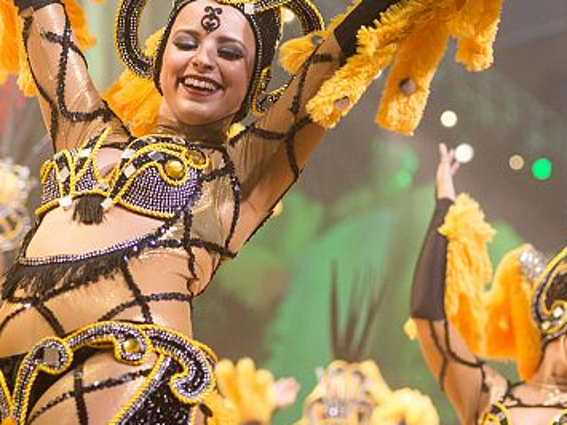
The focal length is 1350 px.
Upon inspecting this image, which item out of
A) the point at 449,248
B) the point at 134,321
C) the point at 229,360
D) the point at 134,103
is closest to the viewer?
the point at 134,321

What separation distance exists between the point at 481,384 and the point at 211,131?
1491 mm

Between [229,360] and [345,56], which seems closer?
[345,56]

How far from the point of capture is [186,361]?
228cm

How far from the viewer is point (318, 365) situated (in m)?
6.85

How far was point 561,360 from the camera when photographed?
12.2ft

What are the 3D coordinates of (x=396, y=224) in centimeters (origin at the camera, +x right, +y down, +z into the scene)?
(62, 7, 740)

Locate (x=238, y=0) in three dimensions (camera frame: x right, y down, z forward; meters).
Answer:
(-0.09, -0.41, 2.62)

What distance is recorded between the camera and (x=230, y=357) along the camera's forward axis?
643 cm

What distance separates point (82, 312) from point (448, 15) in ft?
3.06

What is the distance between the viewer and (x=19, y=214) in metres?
4.49

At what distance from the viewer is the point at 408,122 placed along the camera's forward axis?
2.67m

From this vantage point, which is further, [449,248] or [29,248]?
[449,248]

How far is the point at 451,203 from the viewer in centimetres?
401

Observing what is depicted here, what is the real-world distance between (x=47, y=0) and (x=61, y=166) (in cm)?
37

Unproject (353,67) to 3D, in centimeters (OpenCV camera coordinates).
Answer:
(13, -27, 255)

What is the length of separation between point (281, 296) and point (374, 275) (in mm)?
587

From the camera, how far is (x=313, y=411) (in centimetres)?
576

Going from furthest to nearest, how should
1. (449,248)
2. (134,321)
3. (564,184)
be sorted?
(564,184)
(449,248)
(134,321)

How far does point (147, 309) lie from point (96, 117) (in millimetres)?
449

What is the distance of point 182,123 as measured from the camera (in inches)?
102

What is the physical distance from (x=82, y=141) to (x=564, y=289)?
176cm

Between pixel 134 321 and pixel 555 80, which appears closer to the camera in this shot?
pixel 134 321
